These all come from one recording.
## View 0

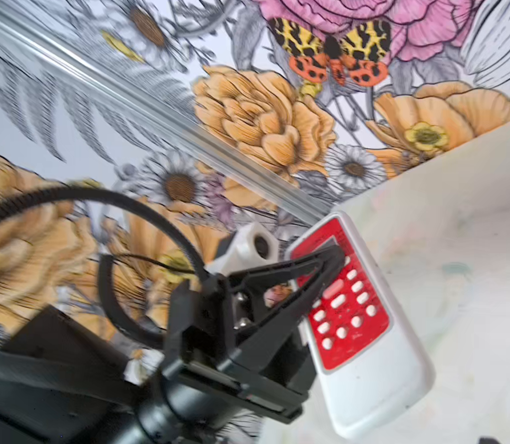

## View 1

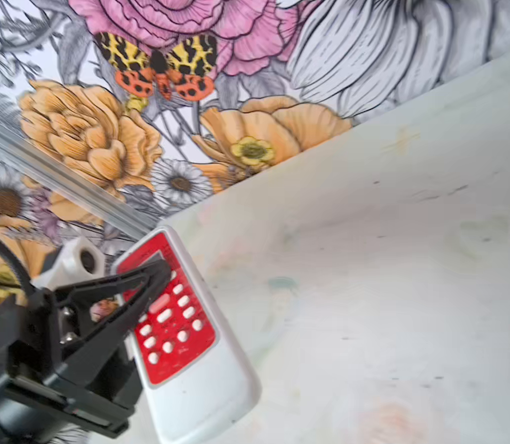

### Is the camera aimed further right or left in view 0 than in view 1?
left

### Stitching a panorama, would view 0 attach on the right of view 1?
no

